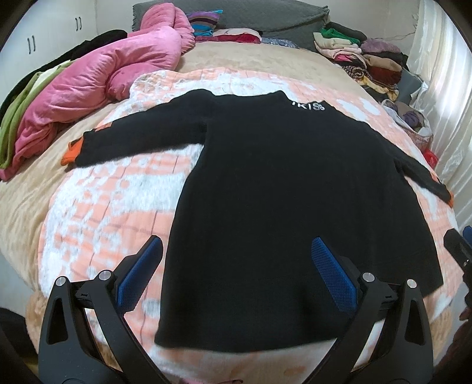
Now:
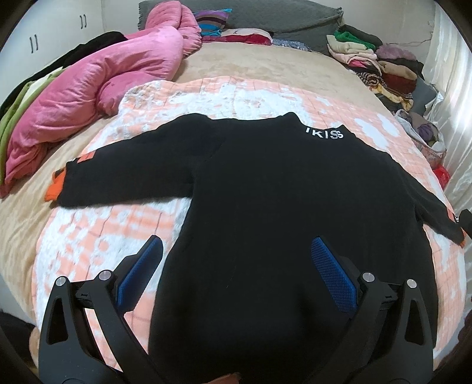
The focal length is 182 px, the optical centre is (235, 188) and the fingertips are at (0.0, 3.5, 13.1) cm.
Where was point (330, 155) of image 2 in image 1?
[313, 123]
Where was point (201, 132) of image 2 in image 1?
[208, 102]
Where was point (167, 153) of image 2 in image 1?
[180, 116]
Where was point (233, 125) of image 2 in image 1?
[233, 98]
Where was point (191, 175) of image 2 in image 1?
[202, 127]
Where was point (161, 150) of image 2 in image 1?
[175, 115]
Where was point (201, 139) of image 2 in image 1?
[208, 106]
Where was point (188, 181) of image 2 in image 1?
[201, 132]
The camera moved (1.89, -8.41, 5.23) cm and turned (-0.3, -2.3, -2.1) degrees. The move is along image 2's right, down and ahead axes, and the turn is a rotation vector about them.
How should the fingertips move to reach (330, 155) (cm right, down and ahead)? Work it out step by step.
In image 1: (313, 123)
Lens distortion: too large to triangulate
Estimated depth ≈ 28.0 cm
Right of the camera ≈ 16.3 cm
Down from the camera ≈ -5.7 cm
Offset = (right, down, depth) − fingertips = (16.3, -5.7, 28.0) − (0.0, 3.5, 13.1) = (16.3, -9.2, 14.9) cm
Would the fingertips close on that exact spot? no
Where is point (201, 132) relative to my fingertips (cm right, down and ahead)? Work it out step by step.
In image 1: (208, 102)
Lens distortion: too large to triangulate
Estimated depth ≈ 27.3 cm
Right of the camera ≈ -5.3 cm
Down from the camera ≈ -8.7 cm
Offset = (right, down, depth) − fingertips = (-5.3, -8.7, 27.3) − (0.0, 3.5, 13.1) = (-5.3, -12.2, 14.2) cm
Would the fingertips close on that exact spot? no
